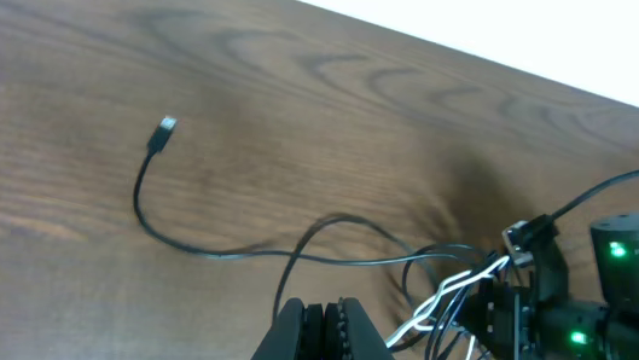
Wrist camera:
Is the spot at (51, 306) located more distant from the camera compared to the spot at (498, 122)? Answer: No
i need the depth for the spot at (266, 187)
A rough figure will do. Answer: Somewhere near 430 millimeters.
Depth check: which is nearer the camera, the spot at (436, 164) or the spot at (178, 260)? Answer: The spot at (178, 260) is closer to the camera.
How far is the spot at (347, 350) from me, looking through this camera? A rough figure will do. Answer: Estimated at 73 millimeters.
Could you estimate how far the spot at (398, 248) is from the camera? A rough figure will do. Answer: The depth is 467 millimeters.
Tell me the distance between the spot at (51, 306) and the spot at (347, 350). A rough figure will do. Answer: Approximately 348 millimeters.
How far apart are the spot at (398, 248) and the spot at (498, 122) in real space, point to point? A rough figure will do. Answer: Roughly 289 millimeters in a straight line.
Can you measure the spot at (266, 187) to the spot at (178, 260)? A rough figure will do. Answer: Around 117 millimeters, point to point.
